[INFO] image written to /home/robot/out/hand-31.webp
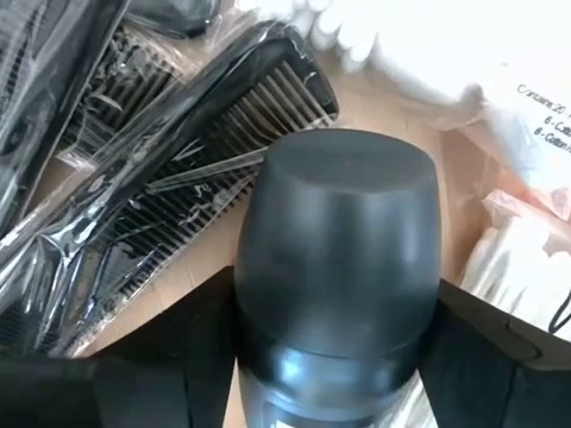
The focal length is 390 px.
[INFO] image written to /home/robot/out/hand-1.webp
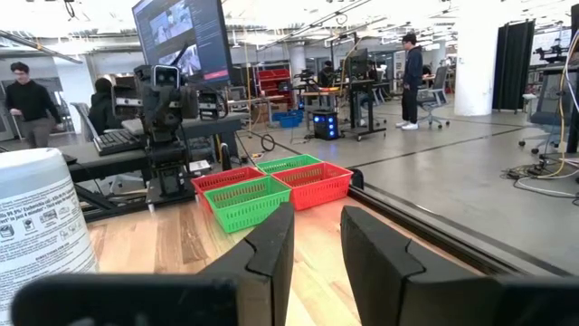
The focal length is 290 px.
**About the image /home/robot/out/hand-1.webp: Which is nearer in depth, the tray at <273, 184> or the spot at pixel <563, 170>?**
the tray at <273, 184>

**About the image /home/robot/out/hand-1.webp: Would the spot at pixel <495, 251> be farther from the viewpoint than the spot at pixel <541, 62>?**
no

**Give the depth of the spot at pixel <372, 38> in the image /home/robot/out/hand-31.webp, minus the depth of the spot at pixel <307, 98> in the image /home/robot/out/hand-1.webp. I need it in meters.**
-6.015 m

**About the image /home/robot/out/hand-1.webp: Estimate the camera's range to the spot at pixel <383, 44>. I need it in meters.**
5.796 m

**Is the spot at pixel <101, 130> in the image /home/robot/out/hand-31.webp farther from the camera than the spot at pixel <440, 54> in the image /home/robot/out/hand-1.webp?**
no

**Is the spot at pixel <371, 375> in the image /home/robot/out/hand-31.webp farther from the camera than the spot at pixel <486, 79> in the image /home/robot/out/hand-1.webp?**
no

